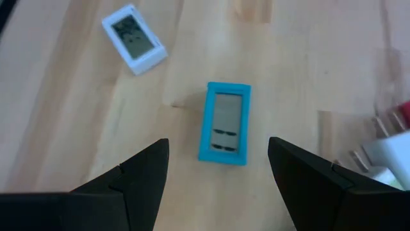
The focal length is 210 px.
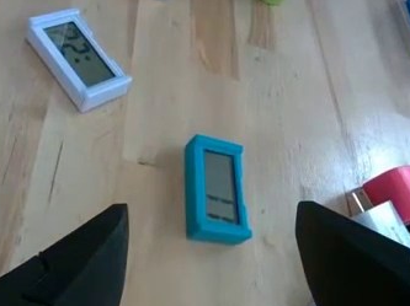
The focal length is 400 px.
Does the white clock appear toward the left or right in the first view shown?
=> Left
